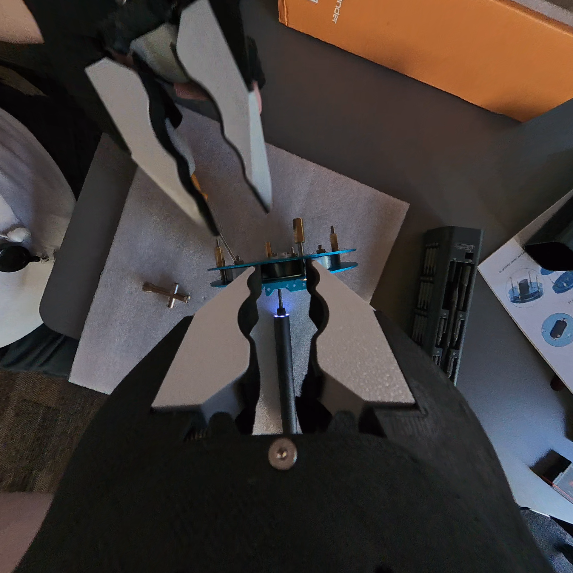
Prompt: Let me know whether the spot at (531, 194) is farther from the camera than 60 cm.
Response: no

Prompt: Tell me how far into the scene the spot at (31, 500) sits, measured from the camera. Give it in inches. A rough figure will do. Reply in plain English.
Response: From the viewpoint of this photo, the spot at (31, 500) is 8 in away.

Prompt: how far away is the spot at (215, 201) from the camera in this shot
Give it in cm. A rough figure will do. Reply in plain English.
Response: From the lens, the spot at (215, 201) is about 25 cm away.

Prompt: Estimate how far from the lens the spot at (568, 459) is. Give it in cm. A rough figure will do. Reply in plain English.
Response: From where the picture was taken, the spot at (568, 459) is about 31 cm away.

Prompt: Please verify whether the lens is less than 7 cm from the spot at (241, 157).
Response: no

